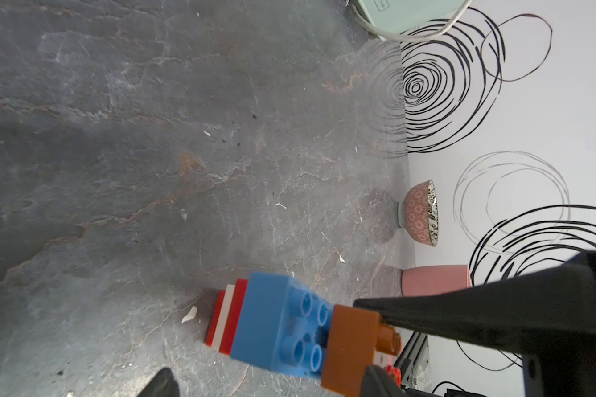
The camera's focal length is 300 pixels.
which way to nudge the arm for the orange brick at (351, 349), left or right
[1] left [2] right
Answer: 2
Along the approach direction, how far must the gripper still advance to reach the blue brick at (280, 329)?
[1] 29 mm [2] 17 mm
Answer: 2
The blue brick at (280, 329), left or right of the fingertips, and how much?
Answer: 5 mm right
